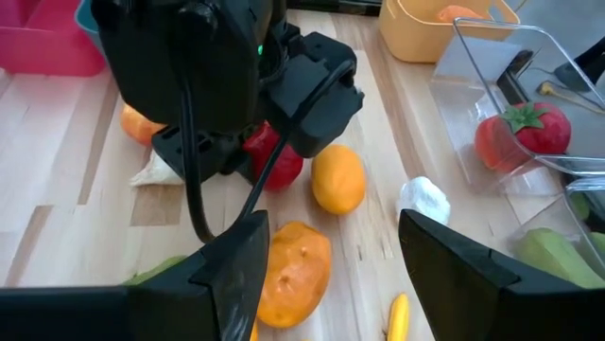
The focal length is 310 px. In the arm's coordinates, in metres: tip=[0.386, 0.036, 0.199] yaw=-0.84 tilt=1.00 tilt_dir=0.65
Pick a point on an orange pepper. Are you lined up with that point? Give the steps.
Orange pepper: at (294, 270)
Where the gripper would land if lowered vertically: (292, 317)
Offset right in the picture ≈ 0.000 m
Offset up in the picture ≈ 0.032 m
Picture right, in the arm's axes = (cos(yaw), sin(yaw)) = (cos(-0.84), sin(-0.84)) = (0.667, -0.745)
Picture up, in the arm's axes = (-sin(yaw), cos(yaw)) = (0.745, 0.667)
Move = offset right × picture right + offset up × picture up = 0.000 × (0.667, -0.745) + 0.032 × (0.745, 0.667) = (0.024, 0.021) m
New position = tip + move = (0.386, 0.036) + (0.024, 0.021) = (0.410, 0.057) m
Length of the move = √(0.024² + 0.021²) = 0.032 m
Lined up (within 0.02 m)? 0.032 ≥ 0.02, so no
